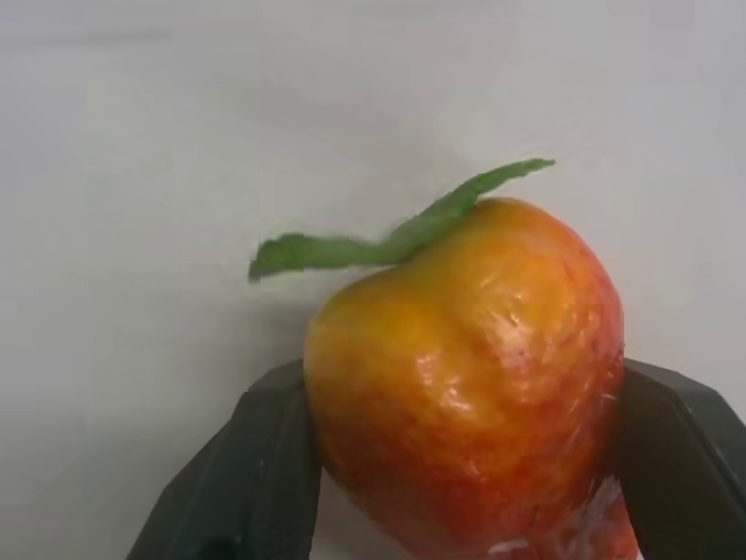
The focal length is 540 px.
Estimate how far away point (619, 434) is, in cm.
8.6
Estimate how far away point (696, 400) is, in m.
0.07
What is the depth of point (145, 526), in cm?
6.1
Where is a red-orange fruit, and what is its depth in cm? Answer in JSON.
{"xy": [475, 422], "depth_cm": 7.1}
